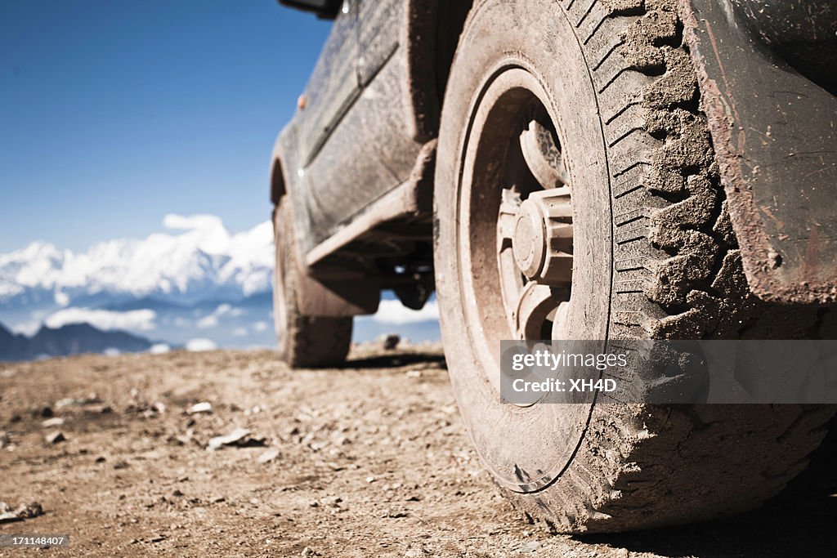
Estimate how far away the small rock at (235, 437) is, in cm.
301.4
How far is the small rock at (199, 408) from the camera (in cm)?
411.3
